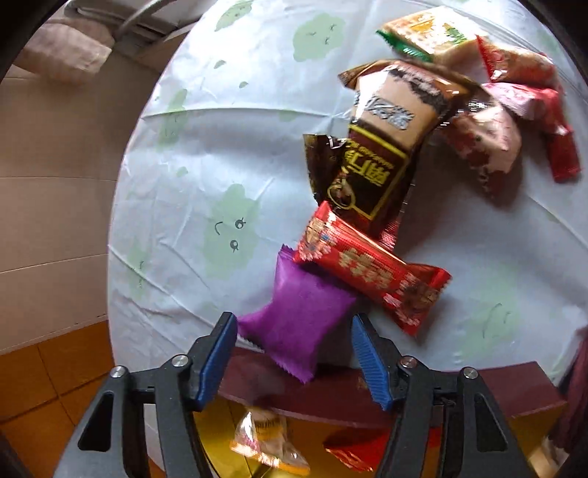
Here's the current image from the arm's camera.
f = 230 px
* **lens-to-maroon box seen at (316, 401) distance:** 10 cm
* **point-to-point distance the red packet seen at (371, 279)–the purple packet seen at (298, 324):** 4 cm
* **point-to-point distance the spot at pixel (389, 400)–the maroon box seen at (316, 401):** 6 cm
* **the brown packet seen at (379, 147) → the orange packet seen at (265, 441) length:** 20 cm
